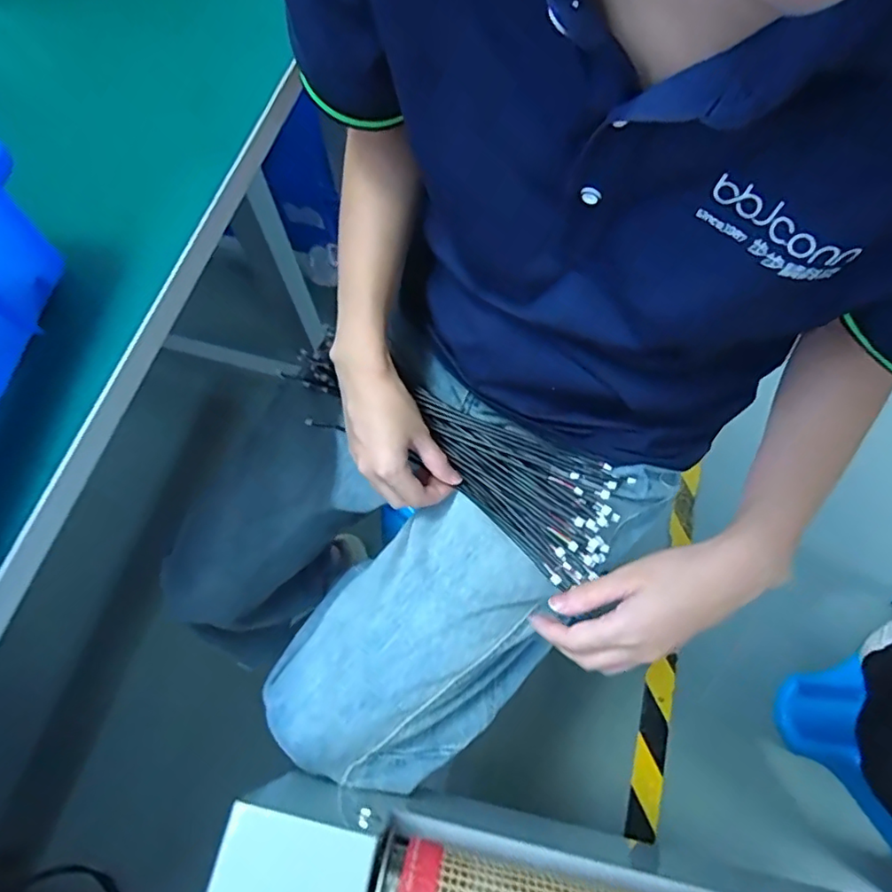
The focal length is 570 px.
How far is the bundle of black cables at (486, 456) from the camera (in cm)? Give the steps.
Edges: (292, 376), (610, 530)
Actual span ≈ 29.5 cm
Apparent span = √((610 - 292)² + (530 - 376)²) = 353 px
Distance from the camera = focal length × actual span / apparent span = 570 × 29.5 / 353 = 47.6 cm
